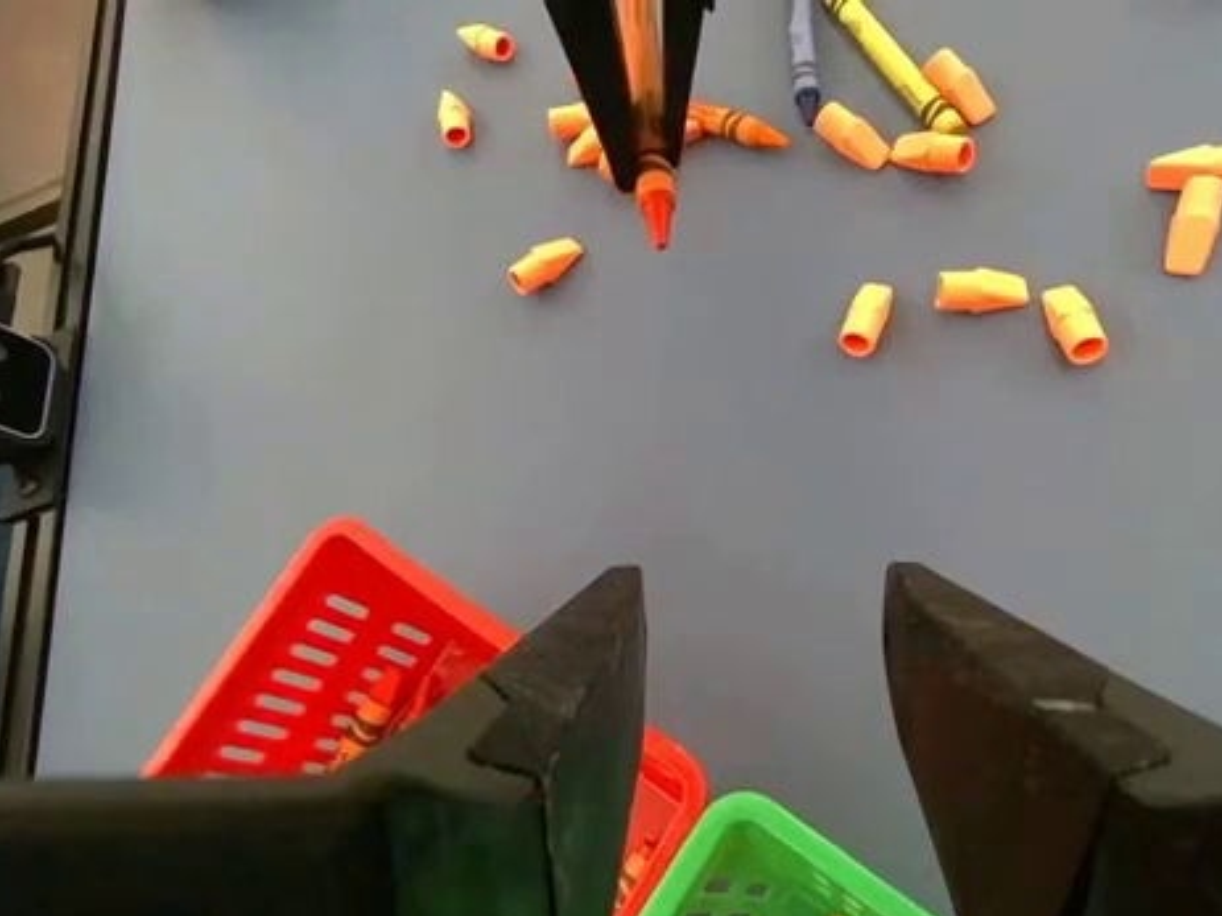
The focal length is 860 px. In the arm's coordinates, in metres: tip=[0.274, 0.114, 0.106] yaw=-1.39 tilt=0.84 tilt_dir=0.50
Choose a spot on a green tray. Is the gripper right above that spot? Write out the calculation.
Green tray: at (753, 893)
Spot straight below the gripper: (878, 731)
Error right in the image ≈ -0.024 m
Error up in the image ≈ -0.035 m
Image right, in the arm's axes = (cos(yaw), sin(yaw)) = (cos(-1.39), sin(-1.39)) = (0.180, -0.984)
Image up, in the arm's axes = (-sin(yaw), cos(yaw)) = (0.984, 0.180)
Move = error right × image right + error up × image up = -0.024 × (0.180, -0.984) + (-0.035) × (0.984, 0.180) = (-0.039, 0.017) m
Target = tip + move = (0.274, 0.114) + (-0.039, 0.017) = (0.235, 0.131) m
Length of the move = √((-0.039)² + 0.017²) = 0.043 m
Lined up (within 0.02 m)? 0.043 ≥ 0.02, so no
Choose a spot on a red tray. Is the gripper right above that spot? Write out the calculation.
Red tray: at (360, 616)
Spot straight below the gripper: (878, 731)
Error right in the image ≈ -0.124 m
Error up in the image ≈ 0.028 m
Image right, in the arm's axes = (cos(yaw), sin(yaw)) = (cos(-1.39), sin(-1.39)) = (0.180, -0.984)
Image up, in the arm's axes = (-sin(yaw), cos(yaw)) = (0.984, 0.180)
Move = error right × image right + error up × image up = -0.124 × (0.180, -0.984) + 0.028 × (0.984, 0.180) = (0.005, 0.127) m
Target = tip + move = (0.274, 0.114) + (0.005, 0.127) = (0.279, 0.241) m
Length of the move = √(0.005² + 0.127²) = 0.127 m
Lined up (within 0.02 m)? 0.127 ≥ 0.02, so no
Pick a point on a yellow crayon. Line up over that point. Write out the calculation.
Yellow crayon: at (893, 64)
Spot straight below the gripper: (878, 731)
Error right in the image ≈ 0.024 m
Error up in the image ≈ 0.201 m
Image right, in the arm's axes = (cos(yaw), sin(yaw)) = (cos(-1.39), sin(-1.39)) = (0.180, -0.984)
Image up, in the arm's axes = (-sin(yaw), cos(yaw)) = (0.984, 0.180)
Move = error right × image right + error up × image up = 0.024 × (0.180, -0.984) + 0.201 × (0.984, 0.180) = (0.202, 0.013) m
Target = tip + move = (0.274, 0.114) + (0.202, 0.013) = (0.476, 0.127) m
Length of the move = √(0.202² + 0.013²) = 0.202 m
Lined up already (within 0.02 m)? 0.202 ≥ 0.02, so no
